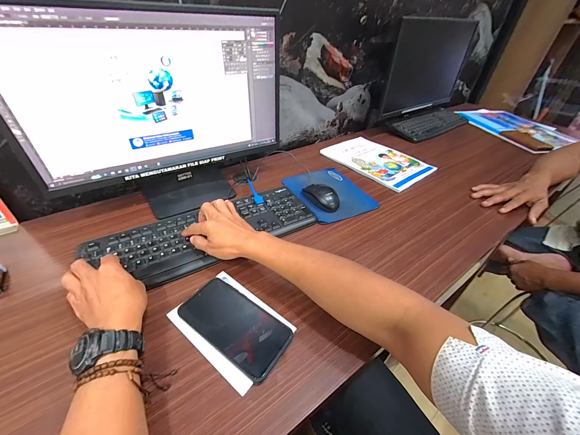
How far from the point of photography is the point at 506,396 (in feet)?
0.628

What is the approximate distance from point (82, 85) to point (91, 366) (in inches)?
16.79

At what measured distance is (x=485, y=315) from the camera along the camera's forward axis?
1.279m

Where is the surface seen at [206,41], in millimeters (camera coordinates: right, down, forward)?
(-156, -330, 470)

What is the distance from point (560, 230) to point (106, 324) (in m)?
1.298

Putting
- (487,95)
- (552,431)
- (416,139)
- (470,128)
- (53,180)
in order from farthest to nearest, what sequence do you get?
(487,95) > (470,128) > (416,139) > (53,180) > (552,431)

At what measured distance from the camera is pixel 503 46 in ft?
4.553

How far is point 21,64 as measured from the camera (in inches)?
14.48

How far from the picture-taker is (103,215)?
22.08 inches

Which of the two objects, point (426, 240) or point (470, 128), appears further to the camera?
point (470, 128)

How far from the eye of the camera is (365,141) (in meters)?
0.883

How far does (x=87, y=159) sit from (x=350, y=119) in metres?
0.856

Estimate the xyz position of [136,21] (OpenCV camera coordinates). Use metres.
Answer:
(-0.250, -0.320, 0.408)

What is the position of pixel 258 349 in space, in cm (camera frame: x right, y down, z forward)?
(-4.2, 17.5, 33.3)

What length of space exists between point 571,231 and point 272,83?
1.099 metres

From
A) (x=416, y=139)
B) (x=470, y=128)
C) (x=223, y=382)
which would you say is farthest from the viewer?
(x=470, y=128)

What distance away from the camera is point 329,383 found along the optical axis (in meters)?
0.313

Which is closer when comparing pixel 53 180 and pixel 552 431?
pixel 552 431

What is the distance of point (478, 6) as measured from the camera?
43.47 inches

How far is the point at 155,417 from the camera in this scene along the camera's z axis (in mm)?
281

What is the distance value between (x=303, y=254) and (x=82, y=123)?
449 millimetres

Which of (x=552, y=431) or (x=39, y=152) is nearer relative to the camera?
(x=552, y=431)

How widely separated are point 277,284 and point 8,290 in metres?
0.445
